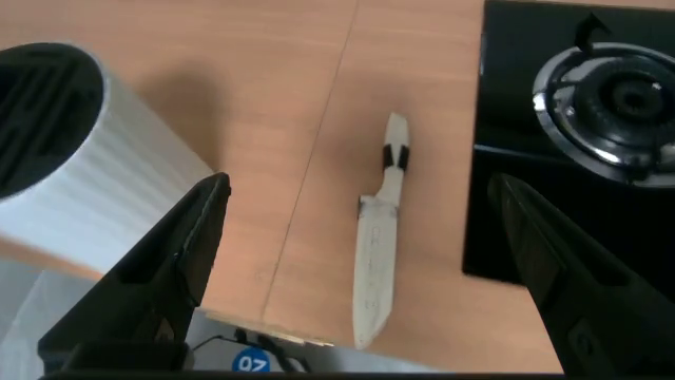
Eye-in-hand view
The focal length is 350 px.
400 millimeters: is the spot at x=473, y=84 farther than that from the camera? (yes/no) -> yes
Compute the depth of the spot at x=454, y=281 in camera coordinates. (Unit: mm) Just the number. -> 373
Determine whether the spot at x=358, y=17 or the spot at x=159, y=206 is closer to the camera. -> spot at x=159, y=206
